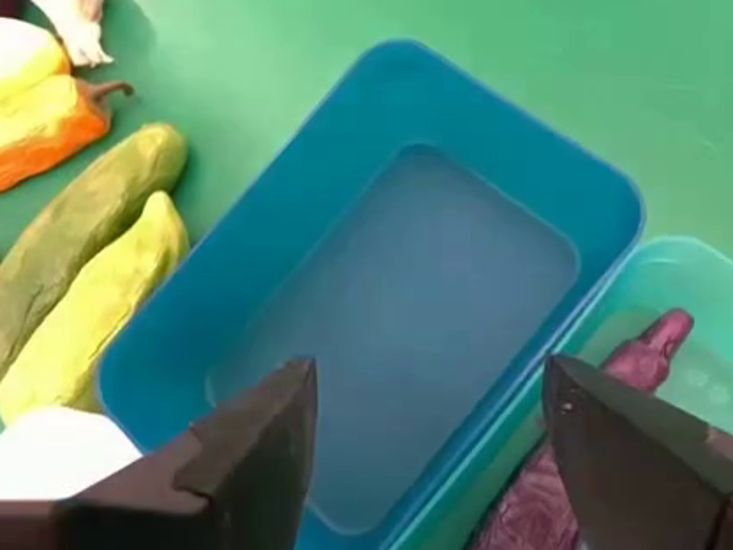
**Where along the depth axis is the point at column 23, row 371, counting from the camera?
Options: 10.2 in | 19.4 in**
10.2 in

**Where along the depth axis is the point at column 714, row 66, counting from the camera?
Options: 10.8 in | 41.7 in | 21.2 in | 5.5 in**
10.8 in

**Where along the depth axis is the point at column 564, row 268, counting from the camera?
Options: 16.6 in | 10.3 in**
10.3 in

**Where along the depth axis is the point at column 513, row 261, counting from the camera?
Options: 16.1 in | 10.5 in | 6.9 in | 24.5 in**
10.5 in

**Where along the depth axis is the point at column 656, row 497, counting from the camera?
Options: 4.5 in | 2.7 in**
2.7 in

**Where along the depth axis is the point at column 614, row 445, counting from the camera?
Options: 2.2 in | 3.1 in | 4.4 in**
3.1 in

